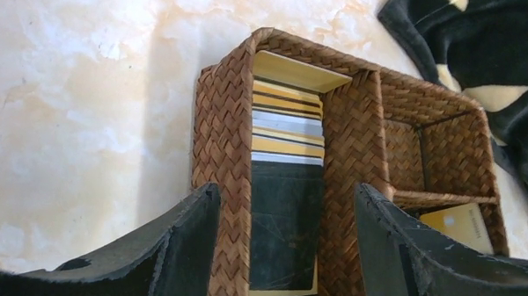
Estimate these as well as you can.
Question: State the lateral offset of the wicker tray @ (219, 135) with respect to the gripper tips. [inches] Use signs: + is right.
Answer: -1.6

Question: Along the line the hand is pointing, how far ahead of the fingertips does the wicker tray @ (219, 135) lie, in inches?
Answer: 2.9

